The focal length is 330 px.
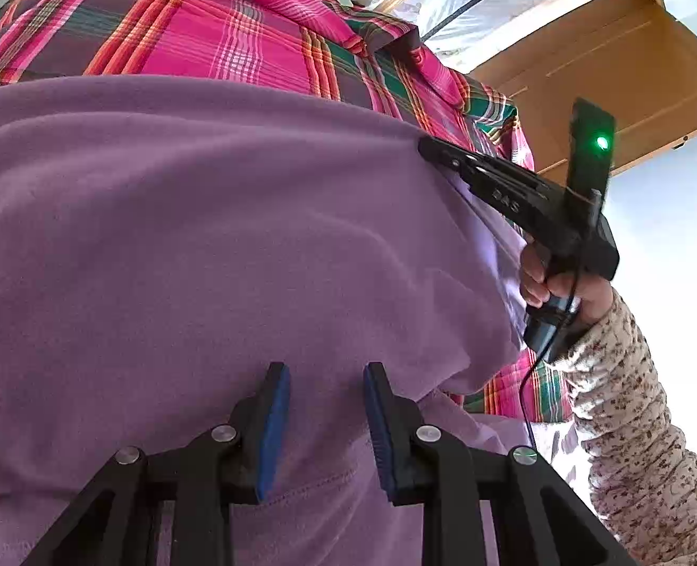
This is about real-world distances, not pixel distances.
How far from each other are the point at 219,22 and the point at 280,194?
160 mm

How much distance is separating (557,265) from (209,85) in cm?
23.8

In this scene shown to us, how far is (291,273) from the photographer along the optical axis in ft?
0.446

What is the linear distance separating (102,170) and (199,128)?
0.168ft

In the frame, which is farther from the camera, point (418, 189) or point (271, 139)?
point (418, 189)

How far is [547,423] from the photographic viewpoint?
301 mm

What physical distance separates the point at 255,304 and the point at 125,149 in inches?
3.32

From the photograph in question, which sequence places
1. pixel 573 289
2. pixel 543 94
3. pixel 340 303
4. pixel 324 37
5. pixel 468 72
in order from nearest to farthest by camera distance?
1. pixel 340 303
2. pixel 573 289
3. pixel 324 37
4. pixel 543 94
5. pixel 468 72

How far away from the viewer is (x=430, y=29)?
4.310 ft

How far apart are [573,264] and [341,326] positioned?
0.161 m

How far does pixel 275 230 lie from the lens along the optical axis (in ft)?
0.454

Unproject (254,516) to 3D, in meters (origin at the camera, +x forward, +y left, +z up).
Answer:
(0.091, 0.032, -0.085)

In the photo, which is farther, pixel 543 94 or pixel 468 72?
pixel 468 72

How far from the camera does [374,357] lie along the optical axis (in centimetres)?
14.4

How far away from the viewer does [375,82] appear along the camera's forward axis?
0.281m

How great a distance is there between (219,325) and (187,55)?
160 millimetres

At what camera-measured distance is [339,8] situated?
0.950 ft

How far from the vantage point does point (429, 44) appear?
1411 mm

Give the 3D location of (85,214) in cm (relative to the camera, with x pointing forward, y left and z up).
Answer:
(8.3, 9.0, 2.4)

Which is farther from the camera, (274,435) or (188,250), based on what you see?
(188,250)

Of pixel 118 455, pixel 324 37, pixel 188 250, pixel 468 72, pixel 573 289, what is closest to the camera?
pixel 118 455

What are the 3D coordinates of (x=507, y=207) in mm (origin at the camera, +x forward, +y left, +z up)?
(181, -100, 47)

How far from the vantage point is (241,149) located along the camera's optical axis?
5.31 inches
